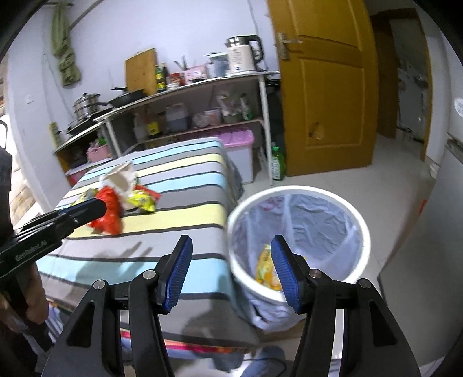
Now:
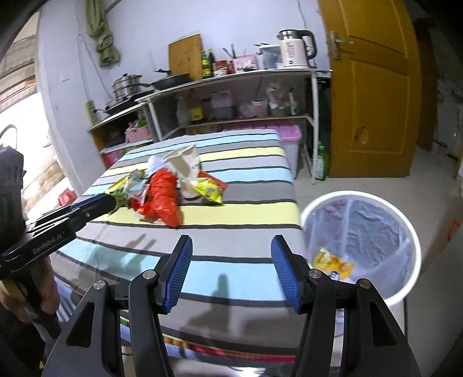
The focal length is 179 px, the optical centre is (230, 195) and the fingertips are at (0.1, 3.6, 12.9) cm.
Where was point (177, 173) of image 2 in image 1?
[114, 189]
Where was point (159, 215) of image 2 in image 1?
[104, 226]
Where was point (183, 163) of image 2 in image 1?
[121, 179]
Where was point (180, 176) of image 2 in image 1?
[118, 191]
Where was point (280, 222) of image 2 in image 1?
[200, 223]
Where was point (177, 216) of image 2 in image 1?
[116, 226]
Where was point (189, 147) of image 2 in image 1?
[127, 164]
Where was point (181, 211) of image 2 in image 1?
[122, 221]
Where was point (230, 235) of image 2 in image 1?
[157, 238]
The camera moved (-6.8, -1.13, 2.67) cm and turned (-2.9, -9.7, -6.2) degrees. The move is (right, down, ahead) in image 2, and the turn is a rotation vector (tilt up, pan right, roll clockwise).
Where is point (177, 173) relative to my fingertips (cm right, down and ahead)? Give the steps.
Match in image 1: (114, 189)
Lens distortion: too large to triangulate
Estimated depth ≈ 26.3 cm
Right of the camera ≈ -8.1 cm
Down from the camera ≈ -3.2 cm
Offset = (right, down, depth) - fingertips = (-8.1, -3.2, 26.3) - (0.1, 3.6, 12.9) = (-8.2, -6.8, 13.4) cm
Between the fingers? no
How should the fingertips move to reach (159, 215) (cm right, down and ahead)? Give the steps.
Match in image 1: (104, 226)
Lens distortion: too large to triangulate
Estimated depth ≈ 24.6 cm
Right of the camera ≈ -10.4 cm
Down from the camera ≈ 2.9 cm
Offset = (right, down, depth) - fingertips = (-10.4, 2.9, 24.6) - (0.1, 3.6, 12.9) = (-10.5, -0.7, 11.7) cm
Between the fingers? no
